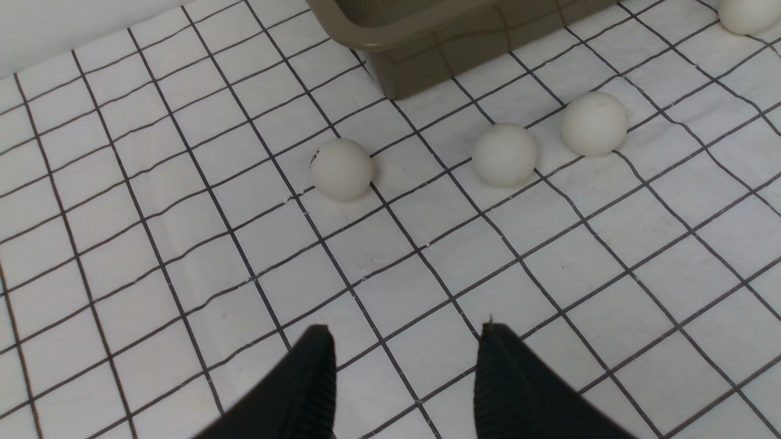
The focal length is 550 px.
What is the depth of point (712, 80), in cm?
38.3
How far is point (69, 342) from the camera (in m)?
0.332
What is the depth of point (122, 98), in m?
0.423
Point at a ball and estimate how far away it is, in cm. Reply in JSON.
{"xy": [340, 165], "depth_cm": 33.6}
